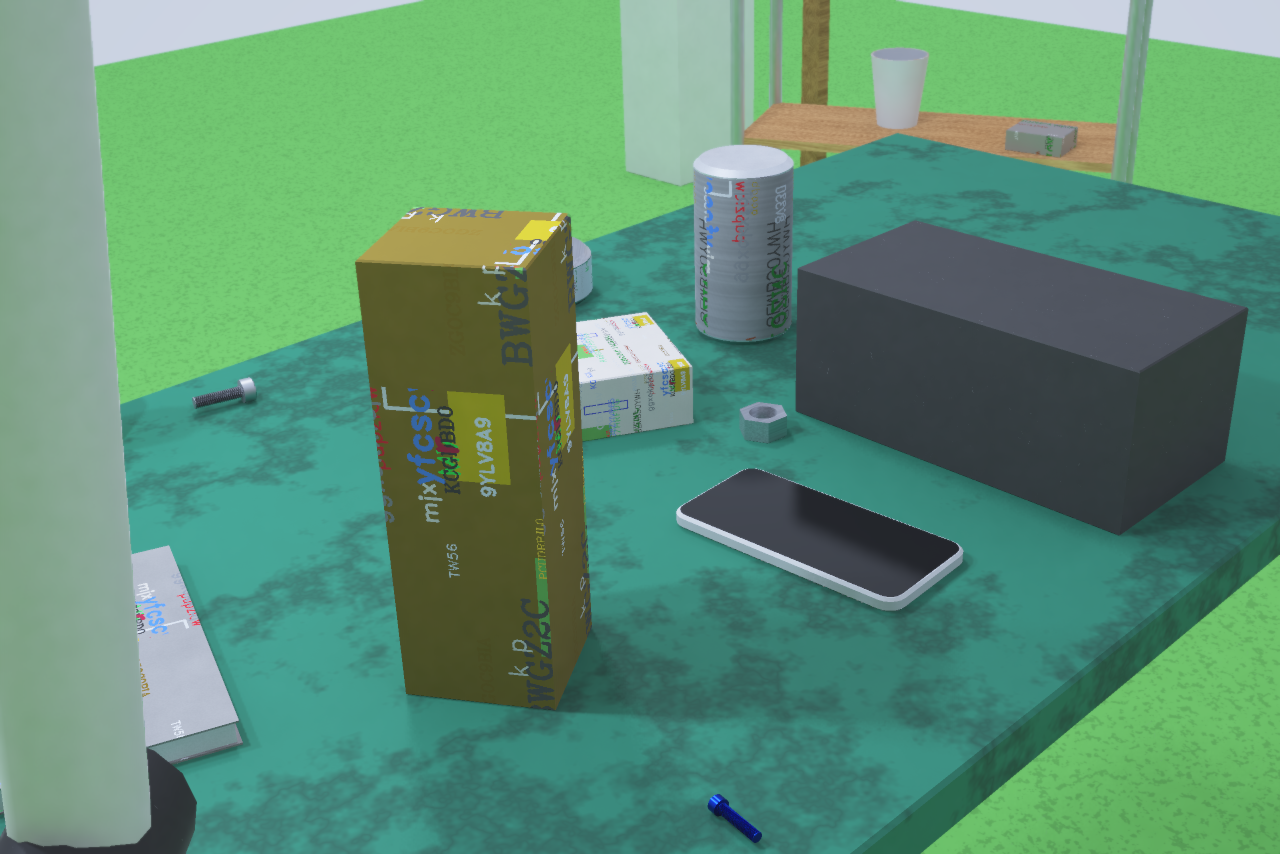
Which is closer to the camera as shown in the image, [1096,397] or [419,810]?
[419,810]

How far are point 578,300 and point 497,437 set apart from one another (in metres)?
0.49

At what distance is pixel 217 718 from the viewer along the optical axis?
67.2 cm

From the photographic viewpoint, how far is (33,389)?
1.224 feet

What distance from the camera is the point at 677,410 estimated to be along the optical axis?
936 mm

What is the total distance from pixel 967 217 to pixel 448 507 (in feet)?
2.42

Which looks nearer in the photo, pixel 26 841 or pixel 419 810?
pixel 26 841

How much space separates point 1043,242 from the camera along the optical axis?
1.21 meters

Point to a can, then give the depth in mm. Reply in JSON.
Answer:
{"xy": [743, 243], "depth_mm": 1013}

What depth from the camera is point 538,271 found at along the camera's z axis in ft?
2.01

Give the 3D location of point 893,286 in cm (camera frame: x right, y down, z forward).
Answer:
(14.4, -8.0, 88.1)

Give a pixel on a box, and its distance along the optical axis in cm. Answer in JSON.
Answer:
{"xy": [1020, 369], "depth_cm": 82.0}

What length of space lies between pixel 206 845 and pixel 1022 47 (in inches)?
196.14

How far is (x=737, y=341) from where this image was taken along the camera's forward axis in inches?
41.12

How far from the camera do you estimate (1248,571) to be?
0.82 meters

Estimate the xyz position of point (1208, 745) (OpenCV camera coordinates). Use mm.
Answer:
(690, 386, 1881)

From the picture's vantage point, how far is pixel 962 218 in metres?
1.27

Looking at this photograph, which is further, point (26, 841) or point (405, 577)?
point (405, 577)

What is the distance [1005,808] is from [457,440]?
132.8 centimetres
